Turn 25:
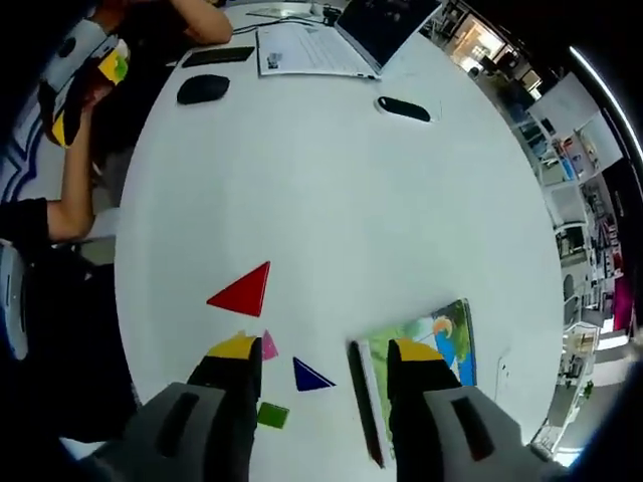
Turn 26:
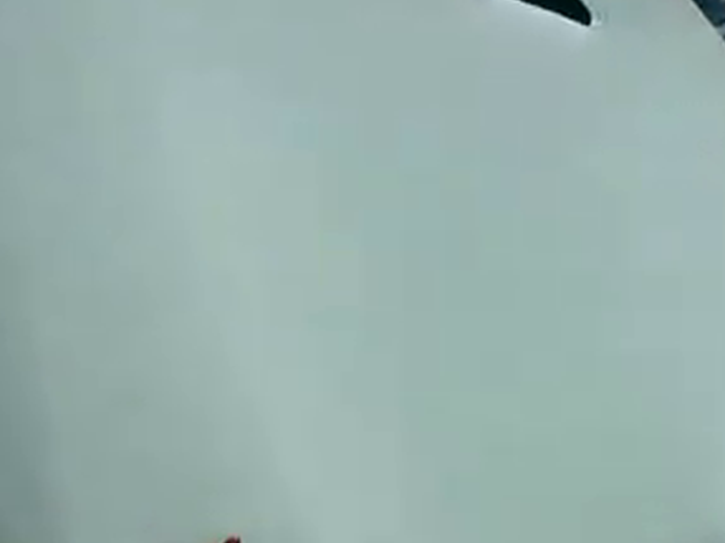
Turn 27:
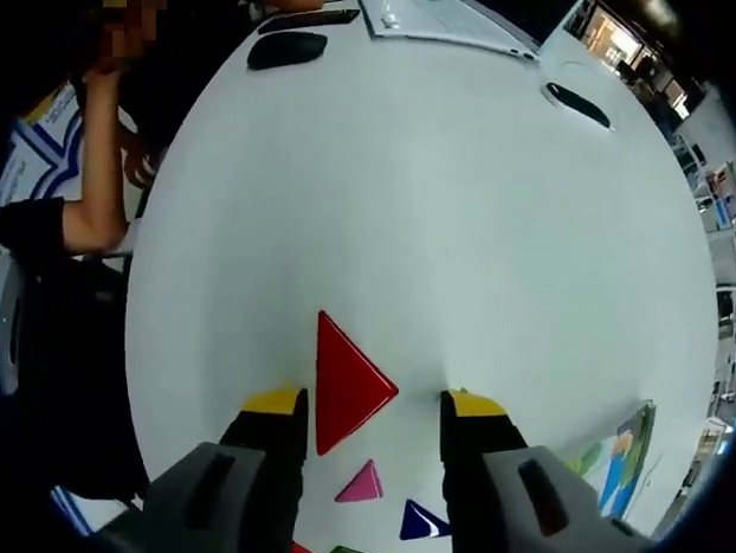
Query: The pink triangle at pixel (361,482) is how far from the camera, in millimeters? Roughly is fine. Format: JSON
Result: {"estimate_mm": 108}
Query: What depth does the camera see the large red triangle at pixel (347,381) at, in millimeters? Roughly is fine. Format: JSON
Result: {"estimate_mm": 122}
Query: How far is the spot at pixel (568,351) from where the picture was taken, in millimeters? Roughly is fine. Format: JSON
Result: {"estimate_mm": 121}
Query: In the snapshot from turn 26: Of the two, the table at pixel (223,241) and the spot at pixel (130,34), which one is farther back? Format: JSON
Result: {"estimate": "spot at pixel (130,34)"}
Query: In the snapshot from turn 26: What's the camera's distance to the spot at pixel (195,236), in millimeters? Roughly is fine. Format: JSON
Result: {"estimate_mm": 155}
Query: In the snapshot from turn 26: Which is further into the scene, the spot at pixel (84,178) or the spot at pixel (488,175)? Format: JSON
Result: {"estimate": "spot at pixel (488,175)"}
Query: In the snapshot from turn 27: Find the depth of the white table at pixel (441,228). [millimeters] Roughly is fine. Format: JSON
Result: {"estimate_mm": 142}
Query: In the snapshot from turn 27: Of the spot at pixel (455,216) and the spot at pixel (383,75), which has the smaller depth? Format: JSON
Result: {"estimate": "spot at pixel (455,216)"}
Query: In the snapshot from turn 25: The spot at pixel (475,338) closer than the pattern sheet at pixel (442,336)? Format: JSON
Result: {"estimate": false}
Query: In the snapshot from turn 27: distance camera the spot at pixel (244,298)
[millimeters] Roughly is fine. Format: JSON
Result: {"estimate_mm": 135}
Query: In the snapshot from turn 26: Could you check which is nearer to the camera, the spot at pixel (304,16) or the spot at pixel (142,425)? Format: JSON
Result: {"estimate": "spot at pixel (142,425)"}
